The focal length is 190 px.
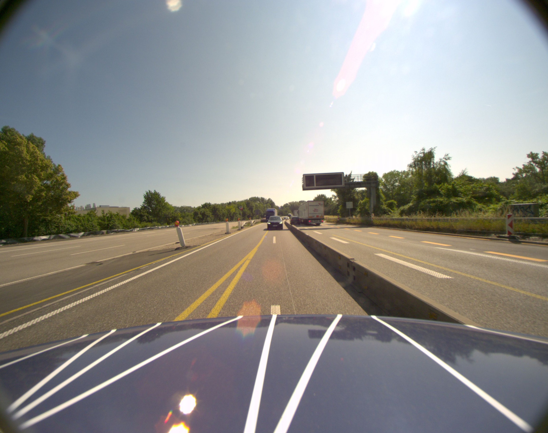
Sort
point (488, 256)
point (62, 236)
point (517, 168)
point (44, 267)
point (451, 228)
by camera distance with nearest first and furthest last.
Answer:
point (488, 256)
point (44, 267)
point (451, 228)
point (62, 236)
point (517, 168)

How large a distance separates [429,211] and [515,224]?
11410mm

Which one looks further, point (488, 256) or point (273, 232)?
point (273, 232)

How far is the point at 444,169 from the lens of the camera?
2410 cm

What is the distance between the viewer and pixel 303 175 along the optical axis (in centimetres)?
2594

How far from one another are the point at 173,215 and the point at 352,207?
1966 inches

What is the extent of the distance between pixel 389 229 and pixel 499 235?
341 inches

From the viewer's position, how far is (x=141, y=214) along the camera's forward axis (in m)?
64.0

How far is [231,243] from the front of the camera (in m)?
12.3

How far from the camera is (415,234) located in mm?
14104

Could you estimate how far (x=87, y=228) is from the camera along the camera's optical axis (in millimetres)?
29763

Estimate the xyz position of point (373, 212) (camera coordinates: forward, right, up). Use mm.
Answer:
(26486, 13502, 803)

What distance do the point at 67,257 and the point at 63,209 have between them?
19.8m

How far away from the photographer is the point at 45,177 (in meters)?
22.3

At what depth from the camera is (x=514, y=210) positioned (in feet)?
37.9

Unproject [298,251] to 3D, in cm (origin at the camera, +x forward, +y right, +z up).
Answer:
(907, 111, -153)

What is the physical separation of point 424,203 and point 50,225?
4540cm

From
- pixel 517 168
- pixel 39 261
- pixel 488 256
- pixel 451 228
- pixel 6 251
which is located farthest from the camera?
pixel 517 168

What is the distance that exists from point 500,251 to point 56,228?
141ft

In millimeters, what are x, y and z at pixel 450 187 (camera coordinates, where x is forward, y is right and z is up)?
(20622, 18782, 3377)

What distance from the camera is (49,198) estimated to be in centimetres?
2400

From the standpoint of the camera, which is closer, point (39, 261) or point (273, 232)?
point (39, 261)
